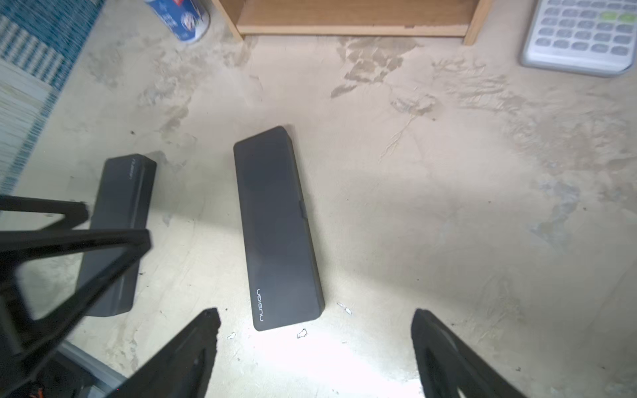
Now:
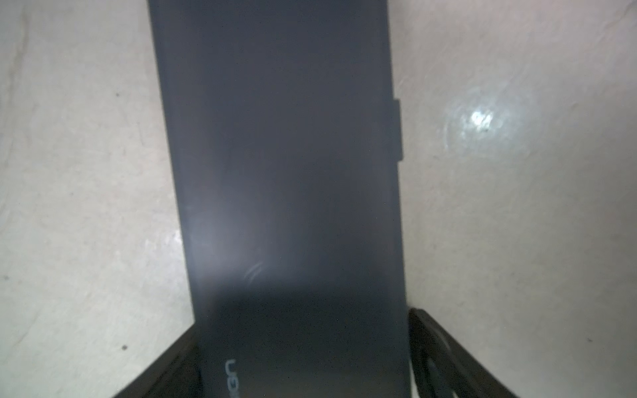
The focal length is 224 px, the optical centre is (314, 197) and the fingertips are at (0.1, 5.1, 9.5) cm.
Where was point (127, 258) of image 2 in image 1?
[229, 271]
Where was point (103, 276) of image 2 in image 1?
[220, 279]
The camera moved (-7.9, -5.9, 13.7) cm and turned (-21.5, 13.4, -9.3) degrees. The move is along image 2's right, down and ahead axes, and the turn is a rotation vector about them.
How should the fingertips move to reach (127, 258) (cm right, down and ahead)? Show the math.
Match in image 1: (229, 271)
Lens distortion: small, but non-square pixels can throw off triangulation
Depth by eye ≈ 9.1 cm
Right of the camera ≈ -7.7 cm
Down from the camera ≈ 2.3 cm
From the fingertips = (right, down, depth) - fingertips = (-7.7, 2.3, 9.1) - (0.1, 5.1, 9.5) = (-7.8, -2.8, -0.4) cm
Between the fingers? no
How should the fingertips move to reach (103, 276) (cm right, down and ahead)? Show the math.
Match in image 1: (220, 279)
Lens distortion: small, but non-square pixels can throw off triangulation
Depth by eye ≈ 9.2 cm
Right of the camera ≈ -8.7 cm
Down from the camera ≈ 3.0 cm
From the fingertips = (right, down, depth) - fingertips = (-8.7, 3.0, 9.2) - (0.1, 5.1, 9.5) = (-8.8, -2.1, -0.3) cm
Between the fingers? no
